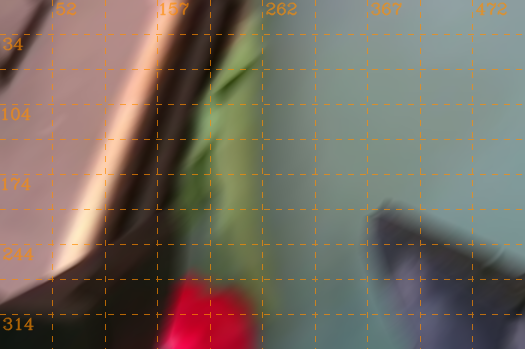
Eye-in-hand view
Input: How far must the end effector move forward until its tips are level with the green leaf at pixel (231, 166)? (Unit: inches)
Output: 0.9 in
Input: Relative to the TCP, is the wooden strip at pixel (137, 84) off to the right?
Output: Nope
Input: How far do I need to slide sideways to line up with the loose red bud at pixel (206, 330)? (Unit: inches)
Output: Left: 0.8 in
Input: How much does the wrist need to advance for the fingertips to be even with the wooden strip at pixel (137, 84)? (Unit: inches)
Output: 2.3 in
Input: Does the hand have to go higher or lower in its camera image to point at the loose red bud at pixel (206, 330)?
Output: Down
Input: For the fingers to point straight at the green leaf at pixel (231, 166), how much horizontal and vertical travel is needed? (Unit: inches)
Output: Left: 0.6 in, up: 0.4 in
